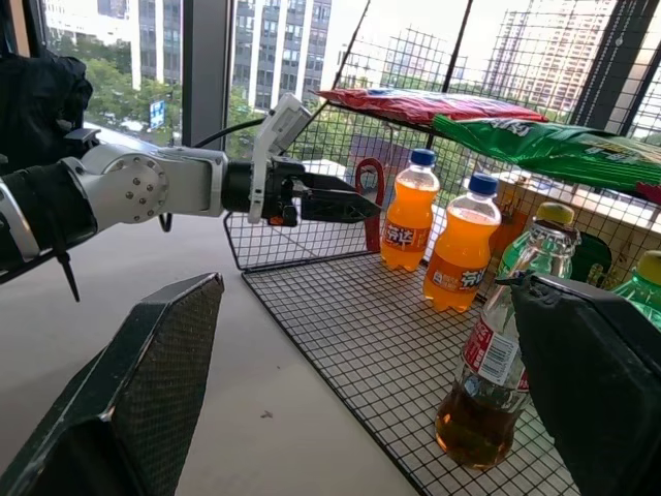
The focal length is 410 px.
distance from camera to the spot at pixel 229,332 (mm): 377
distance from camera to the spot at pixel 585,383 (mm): 70
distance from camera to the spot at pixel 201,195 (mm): 356
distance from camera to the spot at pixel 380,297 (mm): 472
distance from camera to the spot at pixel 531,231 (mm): 255
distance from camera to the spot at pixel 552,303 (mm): 81
